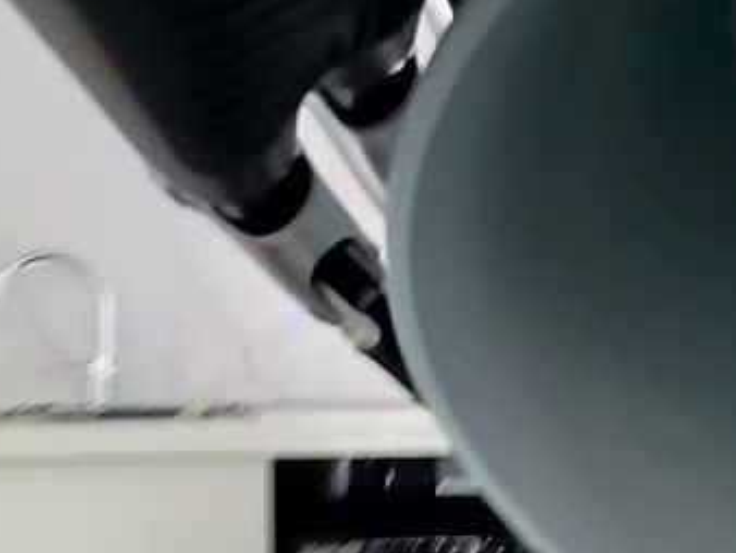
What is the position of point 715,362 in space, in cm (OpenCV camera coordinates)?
(7.3, 1.8, 14.8)

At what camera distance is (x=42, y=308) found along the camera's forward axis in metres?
0.96

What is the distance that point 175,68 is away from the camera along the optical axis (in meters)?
0.07

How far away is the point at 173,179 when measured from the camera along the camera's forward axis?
10.7 cm

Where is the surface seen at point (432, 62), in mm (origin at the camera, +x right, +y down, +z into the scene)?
(7, -24, 79)

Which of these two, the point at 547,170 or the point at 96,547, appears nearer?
the point at 547,170

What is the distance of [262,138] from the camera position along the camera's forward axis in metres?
0.10

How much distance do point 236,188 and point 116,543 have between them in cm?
84.4

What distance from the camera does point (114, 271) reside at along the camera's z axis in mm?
973

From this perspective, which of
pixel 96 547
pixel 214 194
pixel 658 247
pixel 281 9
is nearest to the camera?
pixel 281 9

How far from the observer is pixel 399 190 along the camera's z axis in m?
0.09

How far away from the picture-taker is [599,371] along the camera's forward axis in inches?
5.39

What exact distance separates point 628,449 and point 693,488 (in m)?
0.01

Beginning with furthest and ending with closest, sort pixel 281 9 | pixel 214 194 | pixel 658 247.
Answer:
pixel 658 247, pixel 214 194, pixel 281 9

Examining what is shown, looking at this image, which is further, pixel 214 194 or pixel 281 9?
pixel 214 194

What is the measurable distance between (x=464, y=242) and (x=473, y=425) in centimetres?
3.0

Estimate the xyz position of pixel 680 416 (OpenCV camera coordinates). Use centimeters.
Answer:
(6.3, 2.9, 14.0)

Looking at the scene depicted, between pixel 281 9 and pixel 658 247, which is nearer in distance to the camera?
pixel 281 9

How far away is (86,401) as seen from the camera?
3.105 ft

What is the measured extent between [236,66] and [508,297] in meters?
0.07

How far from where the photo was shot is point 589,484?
0.12 metres

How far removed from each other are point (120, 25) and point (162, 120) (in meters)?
0.02

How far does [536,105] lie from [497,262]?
2.8 cm
